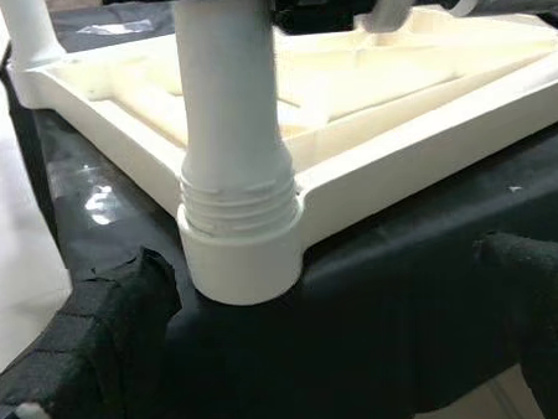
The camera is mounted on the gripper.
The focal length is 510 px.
Query: is the spot at pixel column 211, row 222 nearer to camera compared to the spot at pixel column 212, row 76
Result: No
Query: does the camera sit more than 100 mm from the spot at pixel column 542, row 70
Result: Yes
Query: Say which is more distant from the camera: the spot at pixel column 289, row 184 or the spot at pixel column 419, row 210.
Result: spot at pixel column 419, row 210
Query: Find the depth of the spot at pixel column 548, row 224. (Unit: mm) Digits only.
Result: 245
Query: What's the length of the vector from the spot at pixel column 548, row 224 to the spot at pixel column 419, row 210? (Unit: mm) Digits only.
Result: 68
